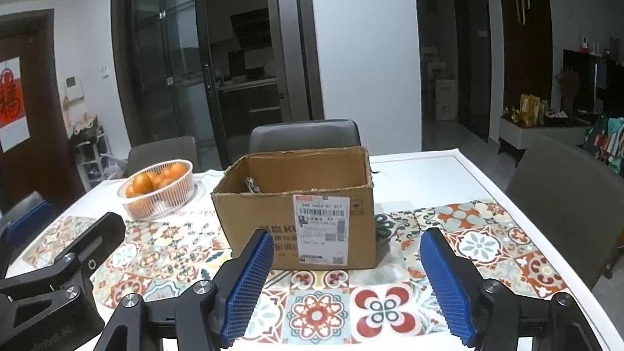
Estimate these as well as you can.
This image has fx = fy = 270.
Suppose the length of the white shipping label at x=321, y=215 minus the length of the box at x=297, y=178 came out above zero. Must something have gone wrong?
Yes

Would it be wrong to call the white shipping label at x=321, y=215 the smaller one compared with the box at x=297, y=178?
No

